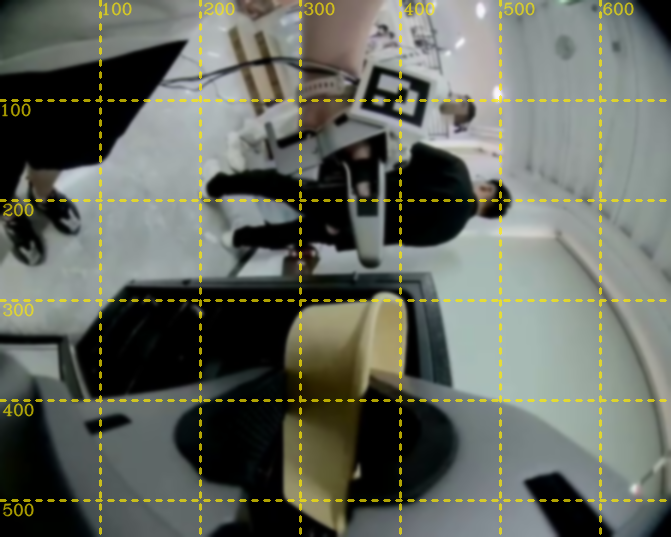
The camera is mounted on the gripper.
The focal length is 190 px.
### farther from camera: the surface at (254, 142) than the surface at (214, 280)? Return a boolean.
True

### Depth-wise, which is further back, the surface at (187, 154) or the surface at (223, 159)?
surface at (223, 159)

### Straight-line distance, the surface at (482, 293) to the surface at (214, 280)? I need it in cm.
117.6

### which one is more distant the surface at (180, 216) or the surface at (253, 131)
surface at (253, 131)

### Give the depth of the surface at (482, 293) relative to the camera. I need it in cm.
86.9

